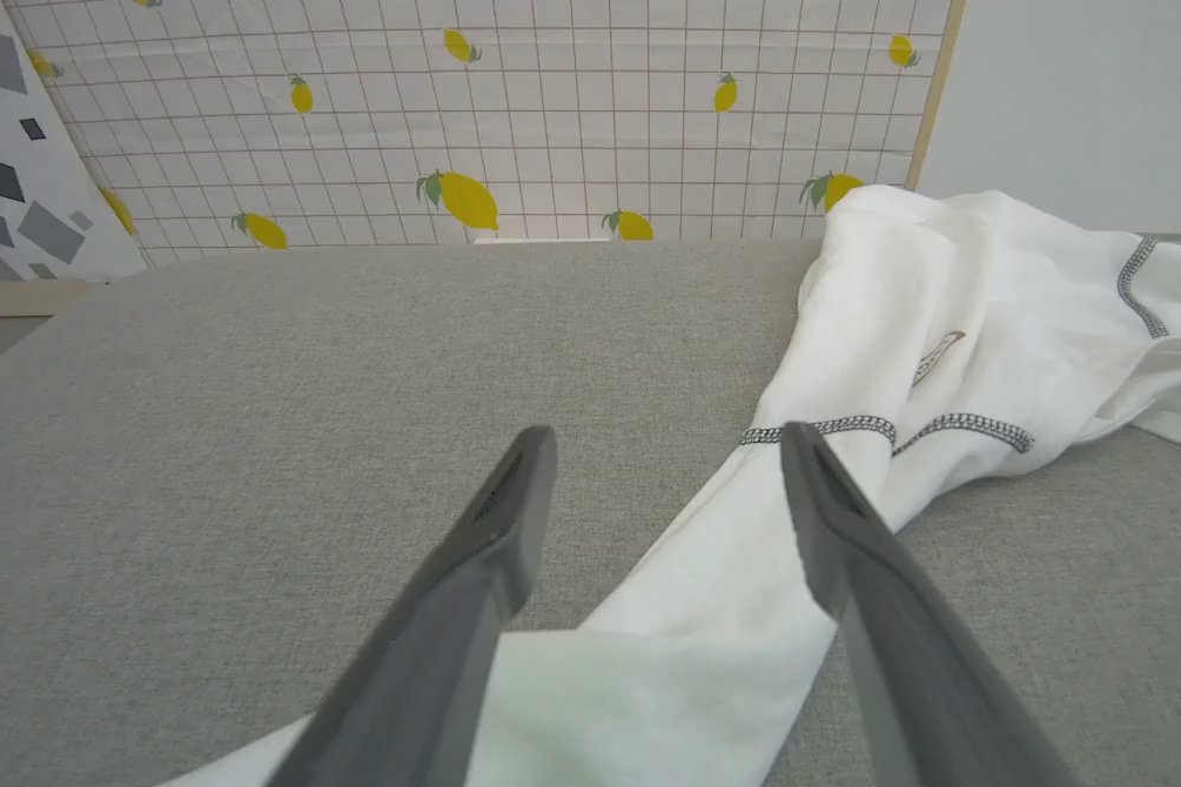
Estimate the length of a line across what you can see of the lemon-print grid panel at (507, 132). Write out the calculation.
Real size ≈ 127.3 cm
Edge pixels: (69, 132), (928, 132)
Apparent size = 928 - 69 = 859 px
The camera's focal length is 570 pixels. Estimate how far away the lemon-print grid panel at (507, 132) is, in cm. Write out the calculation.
Distance from the camera = focal length * real size / apparent size = 570 * 127.3 / 859 = 84.5 cm
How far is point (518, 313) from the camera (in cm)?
32.6
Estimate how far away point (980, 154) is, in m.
1.02
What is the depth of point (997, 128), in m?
0.99
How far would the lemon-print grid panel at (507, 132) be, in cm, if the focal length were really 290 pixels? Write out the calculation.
Distance from the camera = focal length * real size / apparent size = 290 * 127.3 / 859 = 43.0 cm
